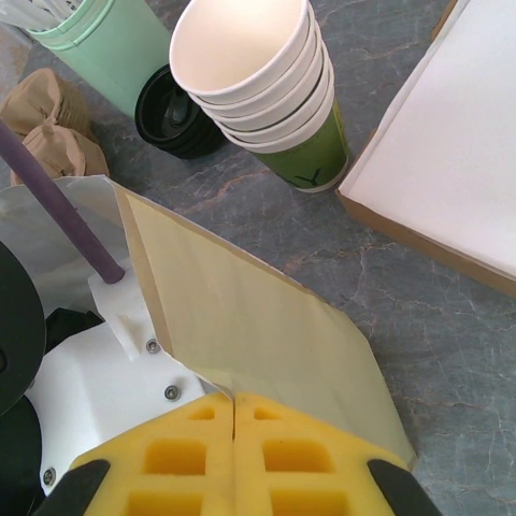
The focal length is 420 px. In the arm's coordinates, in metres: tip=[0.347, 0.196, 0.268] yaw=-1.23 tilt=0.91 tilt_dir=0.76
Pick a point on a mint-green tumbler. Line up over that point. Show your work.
Mint-green tumbler: at (114, 42)
Where the gripper would land: (396, 408)
Error right in the picture ≈ -0.200 m
Error up in the picture ≈ 0.329 m
Picture right, in the arm's axes = (cos(yaw), sin(yaw)) = (cos(-1.23), sin(-1.23)) = (0.334, -0.942)
Picture up, in the arm's axes = (-sin(yaw), cos(yaw)) = (0.942, 0.334)
Move = error right × picture right + error up × picture up = -0.200 × (0.334, -0.942) + 0.329 × (0.942, 0.334) = (0.243, 0.298) m
Target = tip + move = (0.347, 0.196) + (0.243, 0.298) = (0.590, 0.494) m
Length of the move = √(0.243² + 0.298²) = 0.385 m
Lined up already (within 0.02 m)? 0.385 ≥ 0.02, so no
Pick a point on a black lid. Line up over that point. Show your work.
Black lid: at (171, 120)
Where the gripper would land: (396, 408)
Error right in the picture ≈ -0.180 m
Error up in the picture ≈ 0.278 m
Picture right, in the arm's axes = (cos(yaw), sin(yaw)) = (cos(-1.23), sin(-1.23)) = (0.334, -0.942)
Picture up, in the arm's axes = (-sin(yaw), cos(yaw)) = (0.942, 0.334)
Move = error right × picture right + error up × picture up = -0.180 × (0.334, -0.942) + 0.278 × (0.942, 0.334) = (0.202, 0.262) m
Target = tip + move = (0.347, 0.196) + (0.202, 0.262) = (0.549, 0.458) m
Length of the move = √(0.202² + 0.262²) = 0.331 m
Lined up already (within 0.02 m)? 0.331 ≥ 0.02, so no
